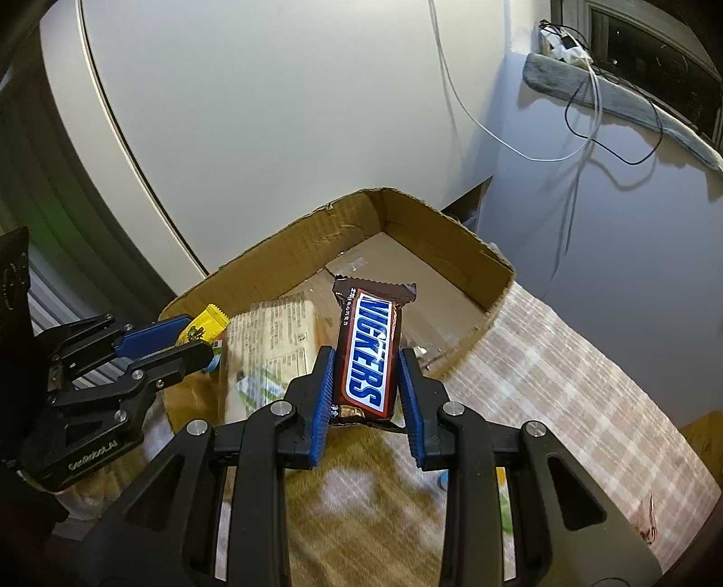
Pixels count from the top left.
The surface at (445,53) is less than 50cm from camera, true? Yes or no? Yes
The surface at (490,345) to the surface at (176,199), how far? Close to 30.1cm.
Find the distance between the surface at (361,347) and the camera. The surface at (361,347) sits about 10.8cm away.
